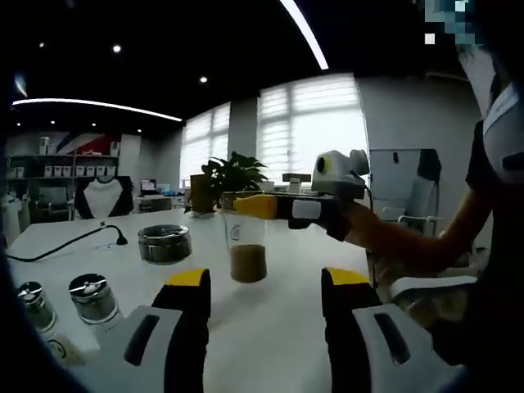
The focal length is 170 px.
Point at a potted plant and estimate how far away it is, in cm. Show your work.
Position in the image: (227, 175)
Opposite edges: (209, 181), (263, 165)
Size in pixels = √((263 − 209)² + (181 − 165)²) = 56 px
Real size ≈ 32.9 cm
Depth = focal length × real size ÷ size in pixels = 170 × 32.9 ÷ 56 = 99.9 cm
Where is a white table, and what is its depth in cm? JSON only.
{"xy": [278, 327], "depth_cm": 15.8}
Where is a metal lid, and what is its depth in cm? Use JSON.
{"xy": [164, 244], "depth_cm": 12.1}
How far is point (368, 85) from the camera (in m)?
1.778
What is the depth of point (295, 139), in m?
2.456
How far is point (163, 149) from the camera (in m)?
4.363
